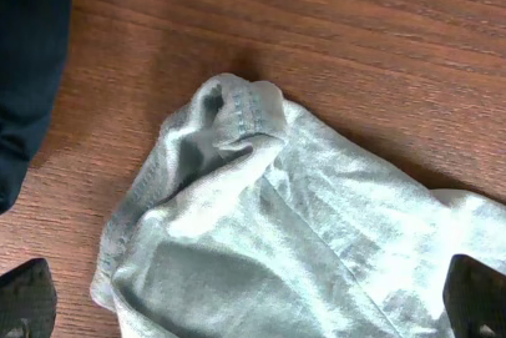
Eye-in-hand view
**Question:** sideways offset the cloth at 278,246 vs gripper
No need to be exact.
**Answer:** right by 10 millimetres

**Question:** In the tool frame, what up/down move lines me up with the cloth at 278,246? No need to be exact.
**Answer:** down by 38 millimetres

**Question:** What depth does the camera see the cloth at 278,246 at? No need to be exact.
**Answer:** approximately 160 millimetres

